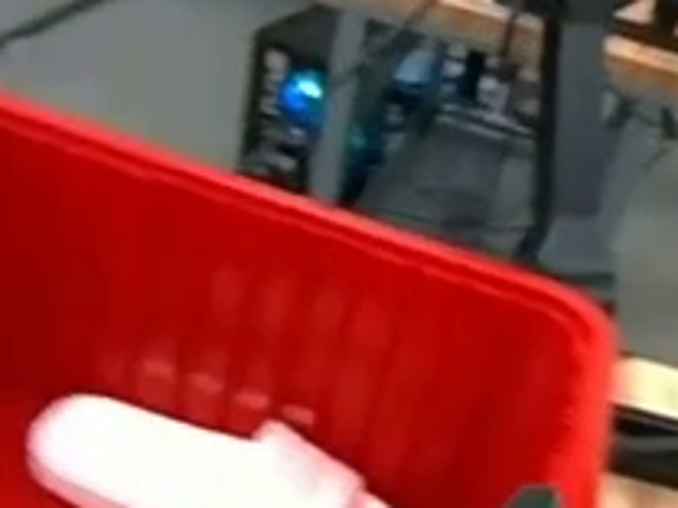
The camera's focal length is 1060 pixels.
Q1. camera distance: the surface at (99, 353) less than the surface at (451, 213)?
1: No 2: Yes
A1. 2

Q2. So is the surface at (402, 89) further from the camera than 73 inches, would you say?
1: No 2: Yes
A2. 2

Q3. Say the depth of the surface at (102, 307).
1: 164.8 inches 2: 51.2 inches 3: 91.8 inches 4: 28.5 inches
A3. 4

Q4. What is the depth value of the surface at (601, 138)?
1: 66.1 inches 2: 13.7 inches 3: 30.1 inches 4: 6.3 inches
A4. 3

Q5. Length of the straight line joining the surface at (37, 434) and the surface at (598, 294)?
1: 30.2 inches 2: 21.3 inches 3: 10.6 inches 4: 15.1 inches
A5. 4

